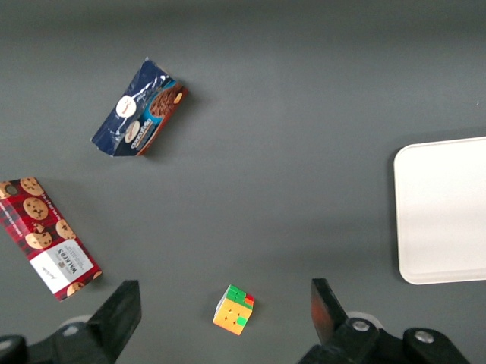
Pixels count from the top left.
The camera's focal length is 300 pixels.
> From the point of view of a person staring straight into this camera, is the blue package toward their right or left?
Right.
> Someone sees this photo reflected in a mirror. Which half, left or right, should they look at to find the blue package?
Right.
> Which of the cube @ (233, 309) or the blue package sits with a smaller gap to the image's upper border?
The blue package.
